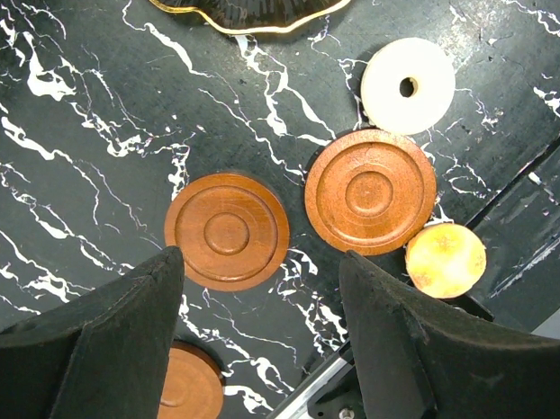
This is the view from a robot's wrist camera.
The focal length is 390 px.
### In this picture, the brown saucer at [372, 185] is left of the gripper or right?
Right for the brown saucer at [372, 185].

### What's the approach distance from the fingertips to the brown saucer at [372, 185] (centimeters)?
14.3 centimeters ahead.

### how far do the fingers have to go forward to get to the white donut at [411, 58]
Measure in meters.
About 0.180 meters, forward only.

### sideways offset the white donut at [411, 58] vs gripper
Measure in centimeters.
Looks like 10.8 centimeters right.

